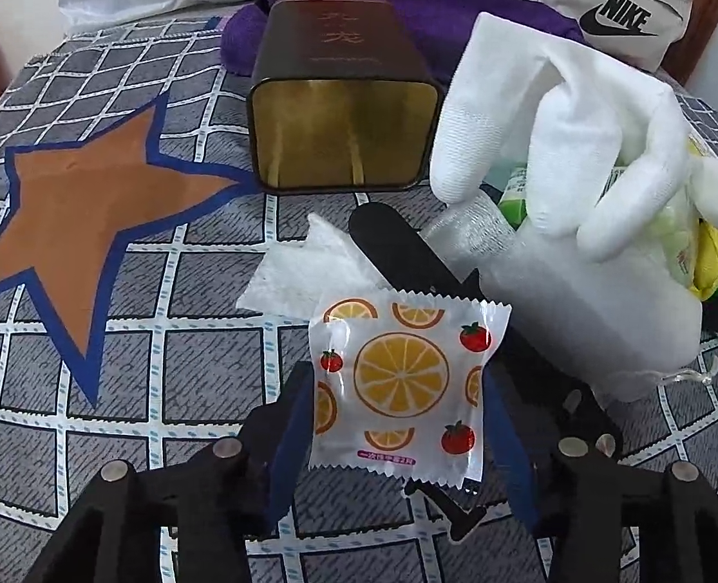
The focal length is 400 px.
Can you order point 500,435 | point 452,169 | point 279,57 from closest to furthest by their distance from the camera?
point 500,435, point 452,169, point 279,57

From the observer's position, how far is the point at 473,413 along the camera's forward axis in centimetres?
11.6

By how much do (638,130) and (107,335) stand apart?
197 millimetres

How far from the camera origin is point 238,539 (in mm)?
58

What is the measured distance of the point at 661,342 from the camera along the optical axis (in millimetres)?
105

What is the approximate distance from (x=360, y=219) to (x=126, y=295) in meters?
0.10

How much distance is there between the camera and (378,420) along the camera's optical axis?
11.7 cm

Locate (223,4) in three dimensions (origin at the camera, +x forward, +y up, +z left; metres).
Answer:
(0.321, 0.299, 0.153)

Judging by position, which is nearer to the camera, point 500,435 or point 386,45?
point 500,435

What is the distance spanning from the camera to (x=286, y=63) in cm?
13.7

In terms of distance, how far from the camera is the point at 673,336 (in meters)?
0.10

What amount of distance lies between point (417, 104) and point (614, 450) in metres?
0.16

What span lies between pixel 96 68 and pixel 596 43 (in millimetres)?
581

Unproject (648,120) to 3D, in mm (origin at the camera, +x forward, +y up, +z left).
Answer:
(86, 50, -85)

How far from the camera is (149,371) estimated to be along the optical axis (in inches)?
5.03

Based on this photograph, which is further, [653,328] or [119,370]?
[119,370]

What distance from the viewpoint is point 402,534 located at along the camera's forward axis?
0.357ft
